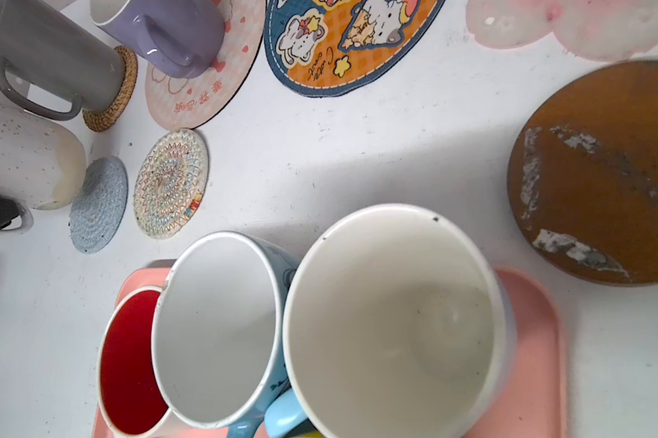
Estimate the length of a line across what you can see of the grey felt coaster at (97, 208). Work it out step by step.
Physical size: about 10.8 cm
Edge pixels: (80, 251), (118, 160)
Apparent size = sqrt((118 - 80)^2 + (251 - 160)^2) = 99 px
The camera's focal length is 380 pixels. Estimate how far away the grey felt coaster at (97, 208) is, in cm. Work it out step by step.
Depth = focal length * physical size / apparent size = 380 * 10.8 / 99 = 41.5 cm
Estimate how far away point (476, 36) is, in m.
0.253
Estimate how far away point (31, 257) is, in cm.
49.7
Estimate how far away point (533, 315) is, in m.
0.203
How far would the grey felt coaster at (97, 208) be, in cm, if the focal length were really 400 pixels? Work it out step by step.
Depth = focal length * physical size / apparent size = 400 * 10.8 / 99 = 43.6 cm
